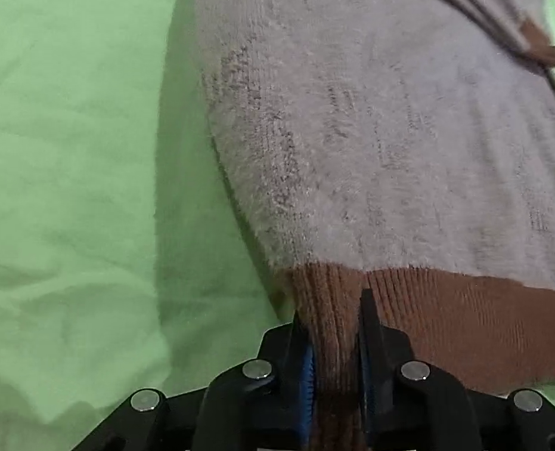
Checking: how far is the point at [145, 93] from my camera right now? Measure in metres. 0.149 m
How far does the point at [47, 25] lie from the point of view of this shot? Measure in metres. 0.130 m
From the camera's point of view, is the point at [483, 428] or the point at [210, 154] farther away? the point at [210, 154]
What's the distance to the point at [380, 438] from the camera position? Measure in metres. 0.065 m
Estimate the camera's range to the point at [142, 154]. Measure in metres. 0.145 m
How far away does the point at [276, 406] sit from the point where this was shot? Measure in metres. 0.073 m
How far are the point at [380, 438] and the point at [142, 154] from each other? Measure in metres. 0.132 m
